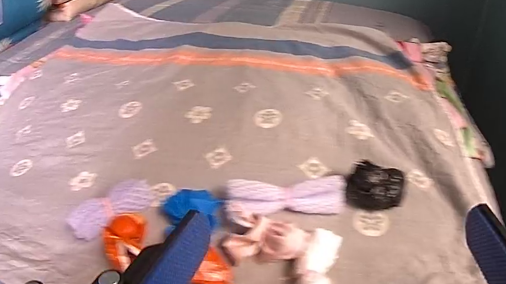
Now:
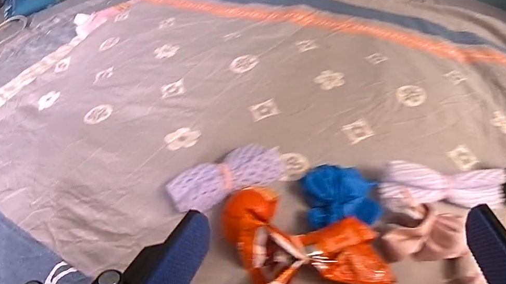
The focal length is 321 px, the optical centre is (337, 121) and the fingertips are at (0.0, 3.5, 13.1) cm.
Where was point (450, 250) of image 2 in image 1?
[280, 252]
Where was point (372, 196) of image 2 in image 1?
[216, 211]
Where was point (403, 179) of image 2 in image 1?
[240, 195]
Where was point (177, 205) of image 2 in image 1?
[75, 233]
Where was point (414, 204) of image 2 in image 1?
[245, 215]
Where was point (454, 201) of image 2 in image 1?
[295, 209]
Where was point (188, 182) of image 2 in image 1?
[79, 215]
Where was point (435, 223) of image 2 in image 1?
[266, 230]
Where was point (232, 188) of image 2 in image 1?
[113, 215]
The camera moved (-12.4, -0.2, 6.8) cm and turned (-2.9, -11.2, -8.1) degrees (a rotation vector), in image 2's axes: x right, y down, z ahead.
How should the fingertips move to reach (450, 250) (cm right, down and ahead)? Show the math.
Same point in image 1: (280, 252)
Lens distortion: too large to triangulate
Depth ≈ 27.5 cm
Right of the camera ≈ 10.8 cm
Down from the camera ≈ 12.4 cm
Offset = (right, down, depth) − fingertips = (10.8, 12.4, 27.5) − (0.0, 3.5, 13.1) = (10.8, 8.9, 14.4) cm
Is that point where the fingertips would close? no
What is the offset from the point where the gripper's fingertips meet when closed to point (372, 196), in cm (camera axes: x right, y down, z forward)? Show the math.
Same point in image 1: (216, 211)
Lens distortion: too large to triangulate
Depth ≈ 34.3 cm
Right of the camera ≈ 3.9 cm
Down from the camera ≈ 8.2 cm
Offset = (right, down, depth) − fingertips = (3.9, 8.2, 34.3) − (0.0, 3.5, 13.1) = (3.9, 4.7, 21.2) cm
Is that point where the fingertips would close? no
